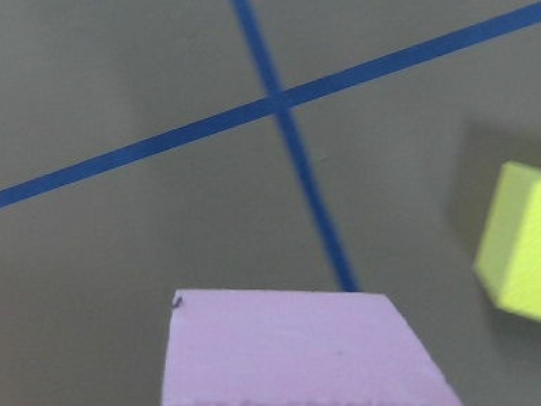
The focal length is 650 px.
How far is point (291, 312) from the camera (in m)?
0.143
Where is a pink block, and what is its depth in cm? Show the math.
Pixel: (271, 368)
Edges: (166, 369), (437, 369)
Size in pixels = 437 − 166 = 271 px
True size ≈ 5.1 cm
Depth = focal length × true size / size in pixels = 650 × 5.1 / 271 = 12.2 cm
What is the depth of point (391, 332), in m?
0.136
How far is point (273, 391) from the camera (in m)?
0.111
